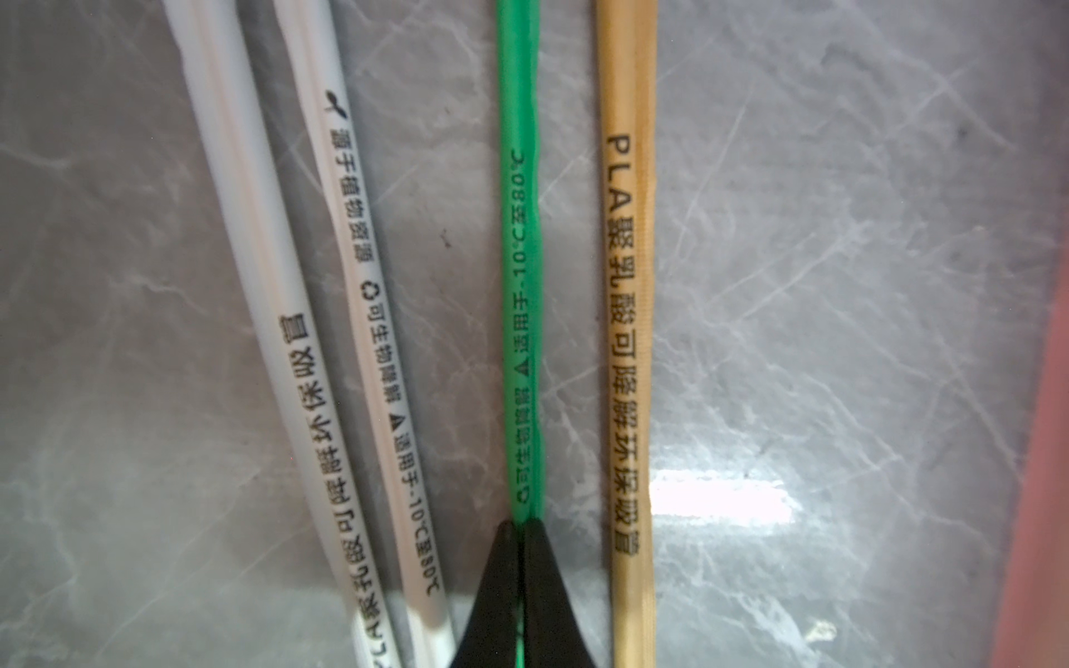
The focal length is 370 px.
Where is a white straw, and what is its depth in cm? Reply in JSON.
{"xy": [206, 29], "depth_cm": 7.6}
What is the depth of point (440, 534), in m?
0.098
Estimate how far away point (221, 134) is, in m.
0.079
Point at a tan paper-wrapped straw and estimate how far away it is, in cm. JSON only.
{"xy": [640, 103], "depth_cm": 8.1}
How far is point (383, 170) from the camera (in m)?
0.085
